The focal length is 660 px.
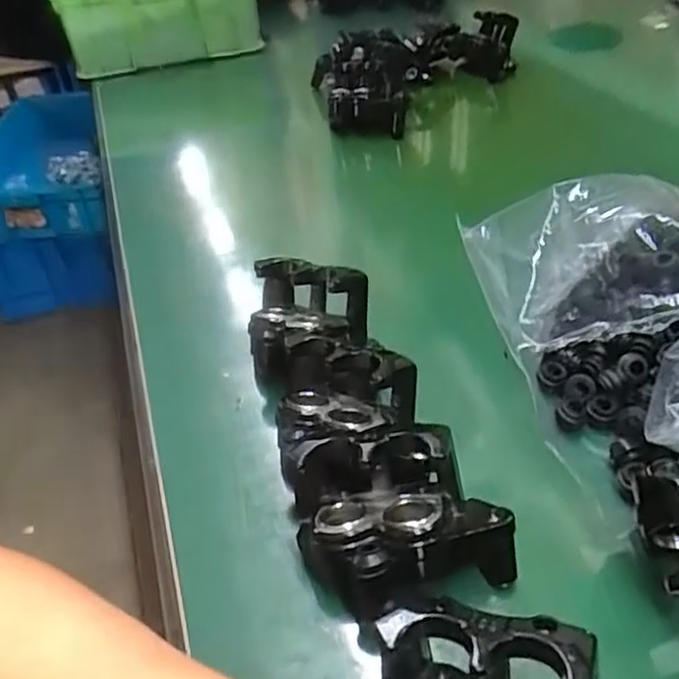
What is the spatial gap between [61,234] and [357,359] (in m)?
1.346

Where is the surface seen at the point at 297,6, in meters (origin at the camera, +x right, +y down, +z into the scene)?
(-0.074, -0.588, 1.159)

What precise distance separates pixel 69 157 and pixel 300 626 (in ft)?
5.086

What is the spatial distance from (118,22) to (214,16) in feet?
0.429

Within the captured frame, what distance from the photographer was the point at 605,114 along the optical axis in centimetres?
100.4

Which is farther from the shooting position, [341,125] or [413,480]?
[341,125]

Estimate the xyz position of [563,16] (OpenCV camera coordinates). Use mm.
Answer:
(435, -628, 1280)

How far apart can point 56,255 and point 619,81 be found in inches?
48.99

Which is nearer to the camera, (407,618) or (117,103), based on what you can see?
(407,618)

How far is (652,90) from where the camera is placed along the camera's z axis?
3.174ft

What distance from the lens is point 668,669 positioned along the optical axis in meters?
0.342

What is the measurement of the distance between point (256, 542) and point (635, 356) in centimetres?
24.4

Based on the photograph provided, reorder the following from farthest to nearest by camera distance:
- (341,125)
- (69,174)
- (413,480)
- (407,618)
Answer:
(69,174)
(341,125)
(413,480)
(407,618)

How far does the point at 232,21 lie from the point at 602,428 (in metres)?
0.809

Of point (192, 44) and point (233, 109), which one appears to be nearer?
point (192, 44)

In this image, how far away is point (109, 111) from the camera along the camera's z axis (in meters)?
0.997

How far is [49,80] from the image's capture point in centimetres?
177.3

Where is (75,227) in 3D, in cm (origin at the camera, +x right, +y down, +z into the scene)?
(-60.2, -25.4, 150.2)

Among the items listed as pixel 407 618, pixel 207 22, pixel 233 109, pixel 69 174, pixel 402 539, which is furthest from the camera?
pixel 69 174

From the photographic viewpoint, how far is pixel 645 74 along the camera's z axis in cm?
94.5

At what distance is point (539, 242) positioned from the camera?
390mm

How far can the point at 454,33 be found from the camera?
0.817m

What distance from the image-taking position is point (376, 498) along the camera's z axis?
334 mm
